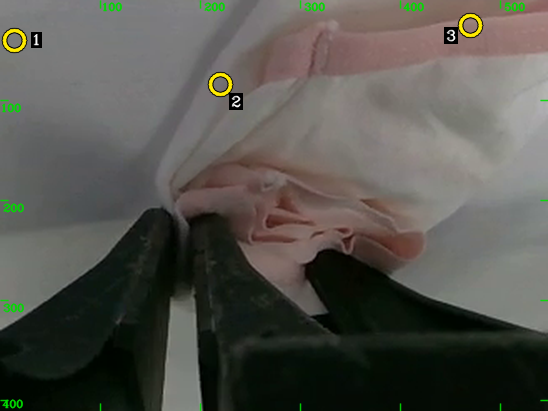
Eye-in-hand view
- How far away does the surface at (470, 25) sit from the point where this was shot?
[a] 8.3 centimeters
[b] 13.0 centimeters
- b
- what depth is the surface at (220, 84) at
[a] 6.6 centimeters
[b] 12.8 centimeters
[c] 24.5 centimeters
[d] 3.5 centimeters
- b
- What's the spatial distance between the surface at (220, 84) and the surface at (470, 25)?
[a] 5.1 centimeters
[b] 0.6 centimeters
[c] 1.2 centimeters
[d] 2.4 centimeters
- a
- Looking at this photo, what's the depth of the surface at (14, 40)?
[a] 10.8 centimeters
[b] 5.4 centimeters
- a
